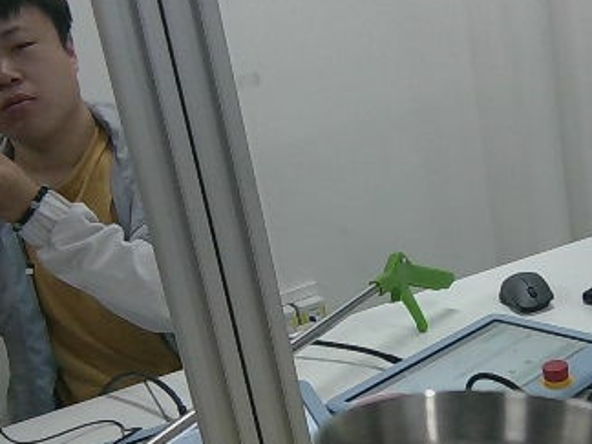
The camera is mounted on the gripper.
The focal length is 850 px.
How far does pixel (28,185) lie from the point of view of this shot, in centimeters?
111.0 centimeters.
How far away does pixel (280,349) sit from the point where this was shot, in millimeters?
512 millimeters.
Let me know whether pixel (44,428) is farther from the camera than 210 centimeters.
No.
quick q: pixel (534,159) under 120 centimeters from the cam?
No.
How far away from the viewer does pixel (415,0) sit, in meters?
2.663 meters.
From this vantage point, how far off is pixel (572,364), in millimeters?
908 millimeters.
